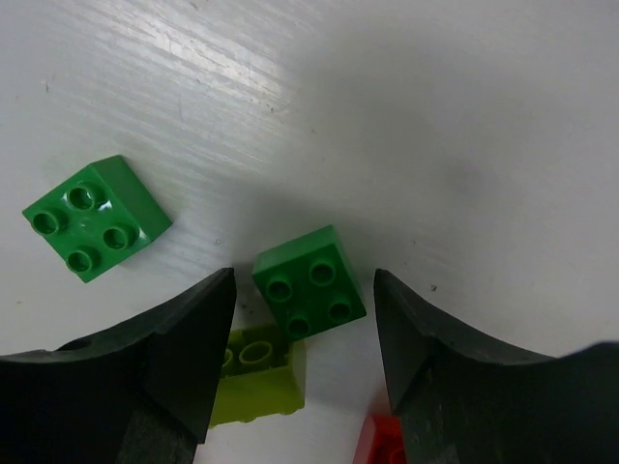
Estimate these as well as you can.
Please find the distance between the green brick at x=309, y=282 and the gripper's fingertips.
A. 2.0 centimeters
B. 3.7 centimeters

A

